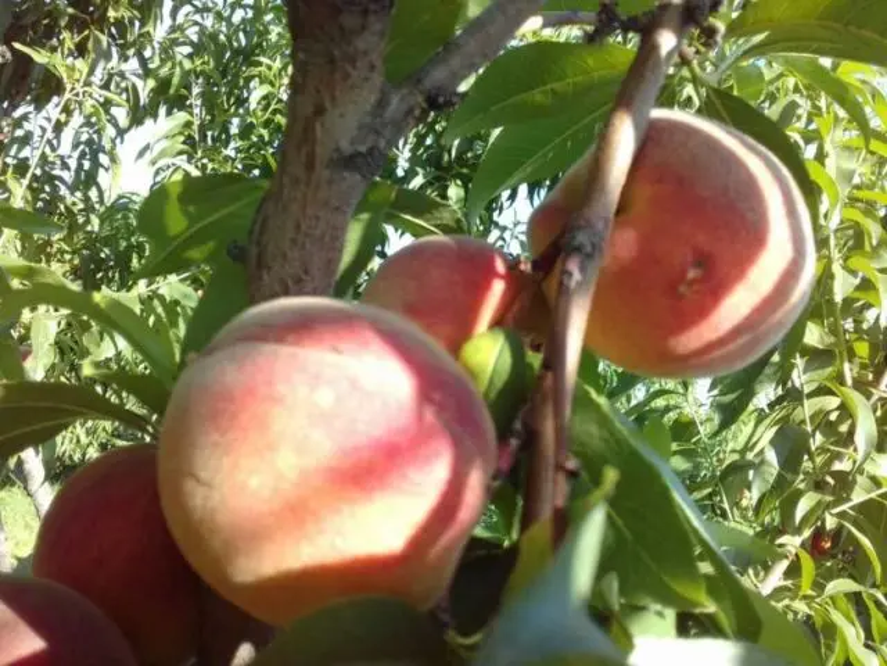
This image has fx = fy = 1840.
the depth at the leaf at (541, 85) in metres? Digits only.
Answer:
0.581
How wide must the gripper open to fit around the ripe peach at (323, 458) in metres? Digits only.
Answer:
0.073
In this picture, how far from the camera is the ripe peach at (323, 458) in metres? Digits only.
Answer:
0.393
